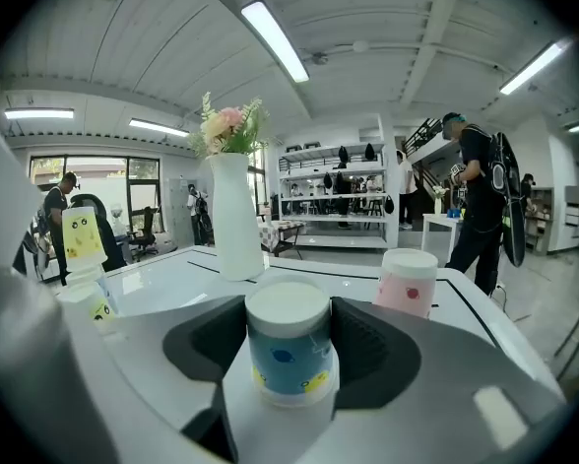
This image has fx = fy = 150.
the surface at 392,192 distance from viewpoint: 2.3 m.
which nearer the surface at 320,149 or the surface at 306,325: The surface at 306,325.
distance the surface at 386,111 to the surface at 306,325: 3.6 m.
farther object (the surface at 266,199 | the surface at 386,111): The surface at 266,199.
measured distance the surface at 266,199 to the surface at 192,162: 4.1 m.
estimated depth of the surface at 192,162: 4.1 m.
